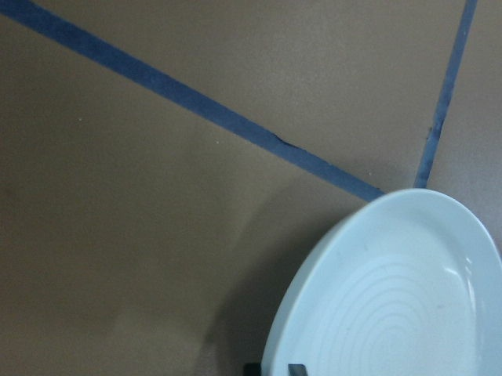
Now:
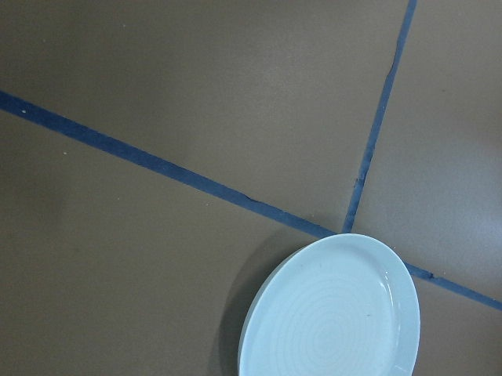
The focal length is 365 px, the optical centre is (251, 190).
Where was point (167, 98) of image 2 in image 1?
out of view
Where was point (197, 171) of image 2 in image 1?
[204, 91]
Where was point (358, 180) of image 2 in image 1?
[432, 130]
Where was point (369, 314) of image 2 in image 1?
[443, 319]
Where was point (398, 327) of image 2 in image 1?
[482, 339]
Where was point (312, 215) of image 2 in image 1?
[369, 172]
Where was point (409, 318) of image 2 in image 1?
[499, 327]
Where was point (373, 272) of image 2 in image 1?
[451, 259]
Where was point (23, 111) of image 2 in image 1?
out of view
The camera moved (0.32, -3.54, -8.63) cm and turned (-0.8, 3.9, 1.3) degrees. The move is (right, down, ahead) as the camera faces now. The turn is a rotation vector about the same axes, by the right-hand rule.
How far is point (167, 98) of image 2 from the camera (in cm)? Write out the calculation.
In image 1: out of view, so can't triangulate
Estimated depth ≈ 24.5 cm
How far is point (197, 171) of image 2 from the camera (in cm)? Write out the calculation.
In image 1: (204, 91)
Lens distortion: small
Corrected for the turn = (204, 91) rotated by (0.8, -3.9, -1.3) degrees = (176, 86)
Disparity in y = 86 - 171 = -85 px
Pixels from centre = 86 - 190 = -104 px
Depth = (focal length × move down - pixels from centre × move ahead) / disparity = (365 × (-3.54) - (-104) × (-8.63)) / (-85) = (-1292.1 - 897.52) / (-85) = -2189.62 / (-85) = 25.8 cm
